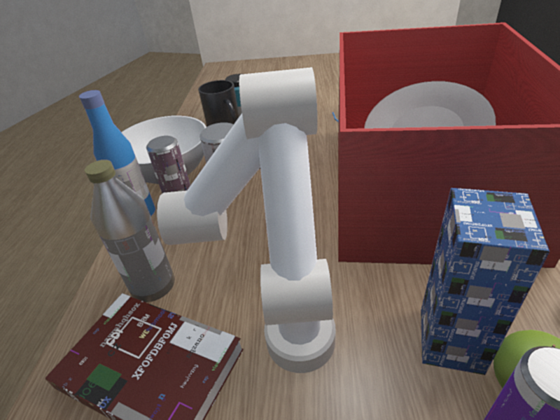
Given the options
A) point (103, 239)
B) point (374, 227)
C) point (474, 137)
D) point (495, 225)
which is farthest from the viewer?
point (374, 227)

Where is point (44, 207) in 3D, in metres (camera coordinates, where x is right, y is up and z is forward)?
(-1.323, 0.014, 2.134)

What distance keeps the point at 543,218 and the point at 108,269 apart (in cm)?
62.4

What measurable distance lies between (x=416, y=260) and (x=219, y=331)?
0.297 metres

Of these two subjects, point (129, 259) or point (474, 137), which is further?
point (129, 259)

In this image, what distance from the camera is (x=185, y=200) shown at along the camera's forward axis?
448 mm

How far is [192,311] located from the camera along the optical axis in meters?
0.529

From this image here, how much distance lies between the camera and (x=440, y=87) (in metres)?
0.670

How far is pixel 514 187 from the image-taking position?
457 millimetres

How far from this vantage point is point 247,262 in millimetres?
592

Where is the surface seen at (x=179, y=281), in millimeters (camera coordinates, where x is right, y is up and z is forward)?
(-152, -108, 573)

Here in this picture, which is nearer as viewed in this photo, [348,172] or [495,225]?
[495,225]

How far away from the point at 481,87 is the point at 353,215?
0.475m

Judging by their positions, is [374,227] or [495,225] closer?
[495,225]

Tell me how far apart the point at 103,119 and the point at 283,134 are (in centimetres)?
35.4

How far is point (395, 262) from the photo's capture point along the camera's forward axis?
22.15 inches

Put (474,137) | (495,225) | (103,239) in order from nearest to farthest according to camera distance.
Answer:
(495,225), (474,137), (103,239)

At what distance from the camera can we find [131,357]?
1.490ft

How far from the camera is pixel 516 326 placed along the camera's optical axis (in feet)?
1.540

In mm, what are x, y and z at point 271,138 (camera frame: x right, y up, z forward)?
(-8, 70, 369)

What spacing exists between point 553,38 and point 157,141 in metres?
1.007

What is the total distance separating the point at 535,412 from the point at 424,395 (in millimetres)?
136

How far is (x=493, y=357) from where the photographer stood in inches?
15.83
